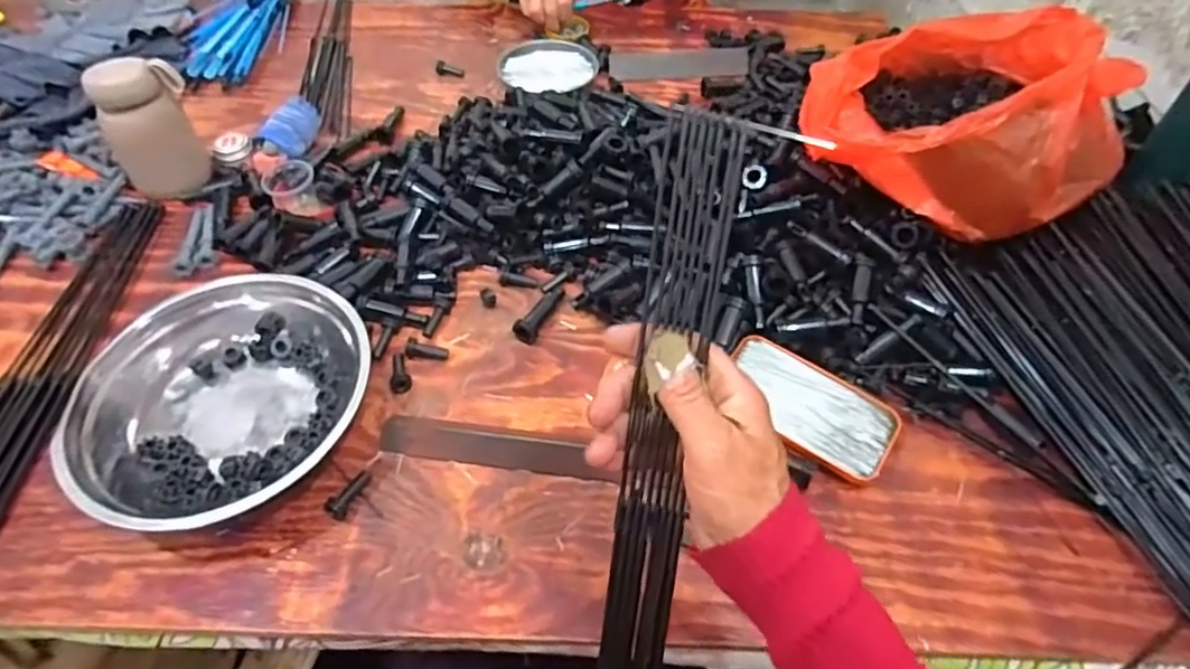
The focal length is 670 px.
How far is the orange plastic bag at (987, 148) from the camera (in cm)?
66.6
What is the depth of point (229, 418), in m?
0.495
